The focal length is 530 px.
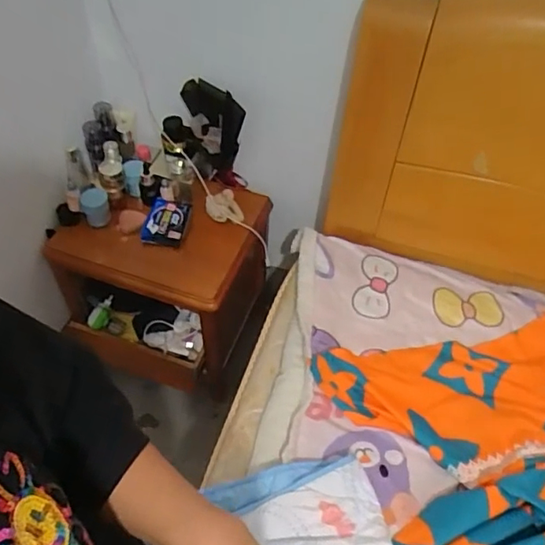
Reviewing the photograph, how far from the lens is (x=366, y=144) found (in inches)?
45.32

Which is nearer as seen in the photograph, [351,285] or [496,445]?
[496,445]

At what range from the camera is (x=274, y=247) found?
5.101 ft

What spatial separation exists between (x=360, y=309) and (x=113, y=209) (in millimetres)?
668

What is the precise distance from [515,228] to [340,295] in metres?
0.39

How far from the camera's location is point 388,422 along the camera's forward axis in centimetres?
96.3

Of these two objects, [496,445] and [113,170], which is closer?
[496,445]

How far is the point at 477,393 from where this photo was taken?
103.6cm

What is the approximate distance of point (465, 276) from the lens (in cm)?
122.2

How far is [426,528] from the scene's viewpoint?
2.732ft

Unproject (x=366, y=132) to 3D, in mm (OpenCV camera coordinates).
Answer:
(204, -304, 1142)

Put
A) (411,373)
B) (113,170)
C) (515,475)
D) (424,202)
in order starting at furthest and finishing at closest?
(113,170)
(424,202)
(411,373)
(515,475)

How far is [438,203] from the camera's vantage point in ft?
3.72

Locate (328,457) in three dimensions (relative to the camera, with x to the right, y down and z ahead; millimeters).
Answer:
(98, 322, 914)

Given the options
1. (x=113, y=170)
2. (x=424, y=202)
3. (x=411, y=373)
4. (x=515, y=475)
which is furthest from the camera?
(x=113, y=170)

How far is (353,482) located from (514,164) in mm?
661

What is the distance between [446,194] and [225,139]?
0.51 m

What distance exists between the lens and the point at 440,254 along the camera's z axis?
1215mm

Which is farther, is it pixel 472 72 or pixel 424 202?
pixel 424 202

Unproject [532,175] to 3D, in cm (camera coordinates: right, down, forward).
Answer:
(49.9, -18.7, 101.1)

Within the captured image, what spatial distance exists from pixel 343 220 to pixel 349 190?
77 mm

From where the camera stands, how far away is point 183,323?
1.30 m

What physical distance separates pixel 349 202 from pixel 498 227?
337mm
